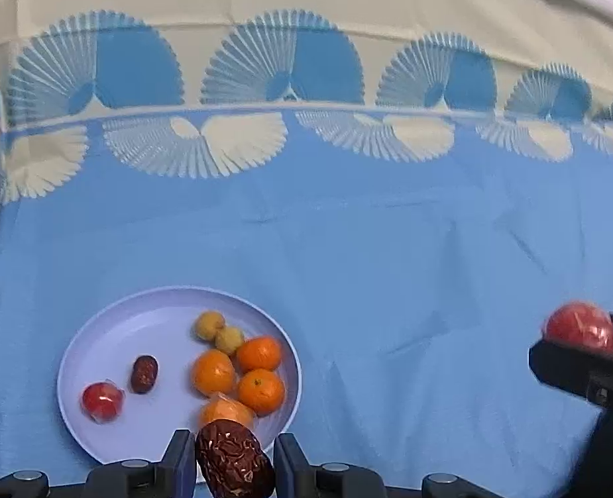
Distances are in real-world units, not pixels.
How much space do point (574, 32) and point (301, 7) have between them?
630mm

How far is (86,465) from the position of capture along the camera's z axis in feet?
1.051

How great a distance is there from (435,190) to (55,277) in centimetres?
51.0

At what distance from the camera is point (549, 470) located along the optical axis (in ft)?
1.218

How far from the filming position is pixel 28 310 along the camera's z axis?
1.424ft

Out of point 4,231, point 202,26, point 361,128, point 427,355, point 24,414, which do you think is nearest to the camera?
point 24,414

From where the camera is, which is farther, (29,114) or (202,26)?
(202,26)

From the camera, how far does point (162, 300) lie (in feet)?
1.470

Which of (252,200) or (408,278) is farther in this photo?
(252,200)

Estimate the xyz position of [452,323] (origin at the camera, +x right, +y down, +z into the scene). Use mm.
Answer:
(151, 72, 489)

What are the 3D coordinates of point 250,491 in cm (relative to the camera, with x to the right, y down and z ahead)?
(-1.4, 6.4, 12.0)

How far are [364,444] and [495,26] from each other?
2.724 ft

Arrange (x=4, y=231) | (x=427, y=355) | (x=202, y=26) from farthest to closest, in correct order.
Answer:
(x=202, y=26), (x=4, y=231), (x=427, y=355)

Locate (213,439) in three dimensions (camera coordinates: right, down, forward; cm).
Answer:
(-2.6, 5.4, 13.1)

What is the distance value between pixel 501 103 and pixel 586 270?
469mm

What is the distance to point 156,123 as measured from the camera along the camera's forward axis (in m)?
0.717

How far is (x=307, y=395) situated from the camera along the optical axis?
401 mm

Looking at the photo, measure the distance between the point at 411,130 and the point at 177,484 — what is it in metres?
0.801

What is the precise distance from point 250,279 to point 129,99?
37.9cm

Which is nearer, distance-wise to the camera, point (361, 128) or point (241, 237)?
point (241, 237)

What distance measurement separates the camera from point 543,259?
59.8cm

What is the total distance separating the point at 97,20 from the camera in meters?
0.619

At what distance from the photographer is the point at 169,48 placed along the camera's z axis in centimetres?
68.3
